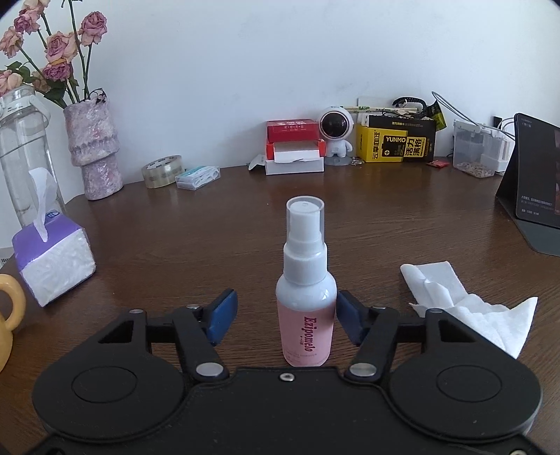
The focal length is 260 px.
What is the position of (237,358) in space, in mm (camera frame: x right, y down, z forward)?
(-36, 93, 171)

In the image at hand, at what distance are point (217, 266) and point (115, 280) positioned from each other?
4.93 inches

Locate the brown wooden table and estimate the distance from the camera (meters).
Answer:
(175, 245), 0.306 meters

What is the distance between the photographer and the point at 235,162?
59.6cm

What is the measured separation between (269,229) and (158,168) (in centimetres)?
31.9

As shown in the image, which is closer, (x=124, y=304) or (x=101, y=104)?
(x=124, y=304)

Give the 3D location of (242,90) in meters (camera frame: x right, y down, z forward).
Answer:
(-0.100, -0.311, 0.518)

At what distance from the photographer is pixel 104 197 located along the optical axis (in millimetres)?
491

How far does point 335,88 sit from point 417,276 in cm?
49.5

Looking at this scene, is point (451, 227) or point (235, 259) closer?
point (235, 259)

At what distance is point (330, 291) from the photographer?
0.13 m

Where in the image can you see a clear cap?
(305, 214)

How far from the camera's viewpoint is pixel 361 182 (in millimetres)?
457

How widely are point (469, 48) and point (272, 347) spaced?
856 mm

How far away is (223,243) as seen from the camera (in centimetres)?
30.4

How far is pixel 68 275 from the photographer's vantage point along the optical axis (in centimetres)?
21.7

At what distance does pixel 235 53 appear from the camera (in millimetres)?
471

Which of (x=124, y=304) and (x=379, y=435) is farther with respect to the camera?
(x=124, y=304)

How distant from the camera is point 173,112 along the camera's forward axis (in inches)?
20.38

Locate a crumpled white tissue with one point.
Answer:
(466, 308)

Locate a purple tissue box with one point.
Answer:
(53,259)

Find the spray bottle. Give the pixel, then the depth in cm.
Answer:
(305, 308), 12.6 cm
